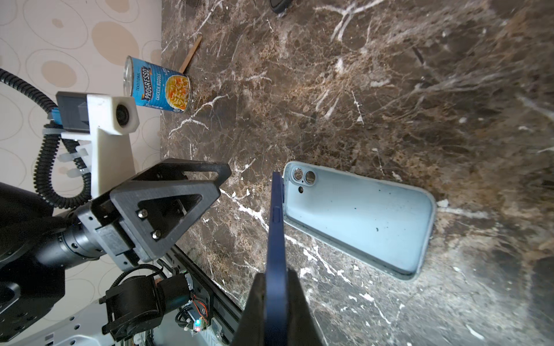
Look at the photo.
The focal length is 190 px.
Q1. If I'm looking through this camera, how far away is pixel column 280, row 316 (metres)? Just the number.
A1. 0.063

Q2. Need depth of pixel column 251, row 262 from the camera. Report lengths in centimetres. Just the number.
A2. 30.7

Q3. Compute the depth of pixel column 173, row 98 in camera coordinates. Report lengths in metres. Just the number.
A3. 0.416

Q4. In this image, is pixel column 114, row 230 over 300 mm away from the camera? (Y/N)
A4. N

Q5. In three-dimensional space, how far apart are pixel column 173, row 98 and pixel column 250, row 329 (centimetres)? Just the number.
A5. 45.8

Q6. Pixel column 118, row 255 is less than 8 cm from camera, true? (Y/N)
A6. N

